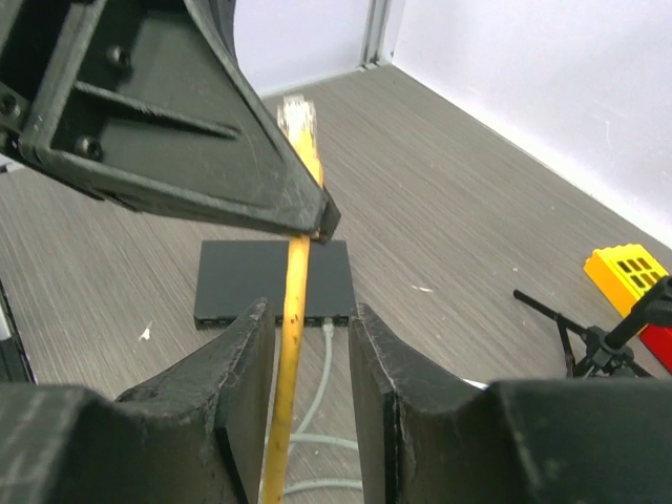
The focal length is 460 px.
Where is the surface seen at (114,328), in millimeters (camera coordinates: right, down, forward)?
(-215, 74, 431)

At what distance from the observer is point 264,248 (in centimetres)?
49.0

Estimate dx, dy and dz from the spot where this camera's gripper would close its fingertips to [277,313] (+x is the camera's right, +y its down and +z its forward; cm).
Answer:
(-4.8, 3.9, 28.8)

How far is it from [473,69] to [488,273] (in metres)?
0.401

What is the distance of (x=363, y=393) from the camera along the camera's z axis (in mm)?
92

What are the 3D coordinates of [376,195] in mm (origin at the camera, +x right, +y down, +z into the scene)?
(53, -75, 608)

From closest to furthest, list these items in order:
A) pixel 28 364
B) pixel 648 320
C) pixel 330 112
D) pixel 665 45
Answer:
1. pixel 648 320
2. pixel 28 364
3. pixel 665 45
4. pixel 330 112

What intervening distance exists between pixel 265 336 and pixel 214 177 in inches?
1.92

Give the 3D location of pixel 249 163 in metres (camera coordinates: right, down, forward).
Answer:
(-0.025, -0.026, 0.130)

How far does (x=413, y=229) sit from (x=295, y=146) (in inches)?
17.73

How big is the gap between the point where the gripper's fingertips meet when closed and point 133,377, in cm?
31.9

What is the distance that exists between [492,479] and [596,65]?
720 mm

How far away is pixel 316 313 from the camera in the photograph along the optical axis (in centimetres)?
44.1

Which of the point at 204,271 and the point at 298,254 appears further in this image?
the point at 204,271

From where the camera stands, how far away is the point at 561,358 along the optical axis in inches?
18.41

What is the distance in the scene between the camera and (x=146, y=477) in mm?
45

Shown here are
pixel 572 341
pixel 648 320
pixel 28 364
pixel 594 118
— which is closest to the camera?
pixel 648 320

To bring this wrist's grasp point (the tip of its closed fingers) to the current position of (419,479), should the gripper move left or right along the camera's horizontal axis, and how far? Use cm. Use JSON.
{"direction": "right", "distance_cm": 1.9}

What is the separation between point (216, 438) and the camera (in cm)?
6.3

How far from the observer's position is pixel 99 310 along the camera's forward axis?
0.442m

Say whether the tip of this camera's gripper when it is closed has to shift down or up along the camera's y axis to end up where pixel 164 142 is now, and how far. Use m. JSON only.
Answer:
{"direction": "up", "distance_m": 0.053}

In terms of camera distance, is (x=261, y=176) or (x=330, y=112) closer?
(x=261, y=176)

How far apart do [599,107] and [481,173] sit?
0.175 m

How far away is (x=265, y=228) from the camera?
0.440 feet

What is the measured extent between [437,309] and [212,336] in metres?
0.236

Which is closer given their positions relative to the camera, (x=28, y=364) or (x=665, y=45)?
(x=28, y=364)

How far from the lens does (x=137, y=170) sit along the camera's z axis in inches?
5.23
